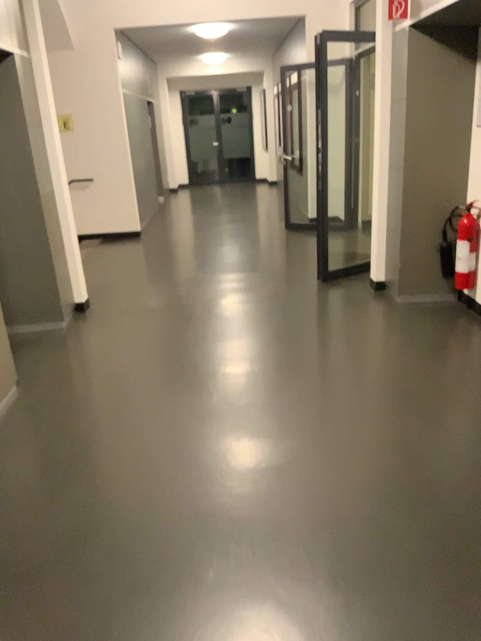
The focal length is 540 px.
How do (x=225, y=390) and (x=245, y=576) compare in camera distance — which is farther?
(x=225, y=390)

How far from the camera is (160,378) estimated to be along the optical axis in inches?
134

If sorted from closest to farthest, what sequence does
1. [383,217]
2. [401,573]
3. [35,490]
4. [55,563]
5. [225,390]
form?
[401,573] < [55,563] < [35,490] < [225,390] < [383,217]

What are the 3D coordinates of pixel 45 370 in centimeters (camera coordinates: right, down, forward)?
(-131, 39, 362)

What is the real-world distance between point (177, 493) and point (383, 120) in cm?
328

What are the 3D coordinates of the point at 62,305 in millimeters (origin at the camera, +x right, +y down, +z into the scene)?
(-1456, -66, 4422)

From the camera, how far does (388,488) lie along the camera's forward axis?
89.1 inches

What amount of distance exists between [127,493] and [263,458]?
2.08ft

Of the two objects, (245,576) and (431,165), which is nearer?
(245,576)

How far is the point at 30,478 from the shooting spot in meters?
2.50

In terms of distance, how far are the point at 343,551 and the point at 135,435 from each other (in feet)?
4.11

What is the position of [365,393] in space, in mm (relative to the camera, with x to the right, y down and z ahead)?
(716, 452, 3043)

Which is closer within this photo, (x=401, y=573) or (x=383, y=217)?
(x=401, y=573)

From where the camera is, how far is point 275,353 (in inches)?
143

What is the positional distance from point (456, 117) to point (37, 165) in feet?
10.5

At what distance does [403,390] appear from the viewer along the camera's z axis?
3.04 meters

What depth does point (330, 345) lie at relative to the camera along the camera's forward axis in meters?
3.69

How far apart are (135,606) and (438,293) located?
3540 mm

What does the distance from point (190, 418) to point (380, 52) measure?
322 centimetres

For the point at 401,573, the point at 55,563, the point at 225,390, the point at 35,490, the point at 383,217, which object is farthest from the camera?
the point at 383,217

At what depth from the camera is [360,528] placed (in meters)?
2.06

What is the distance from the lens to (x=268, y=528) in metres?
2.09

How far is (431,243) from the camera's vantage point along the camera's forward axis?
4355 millimetres
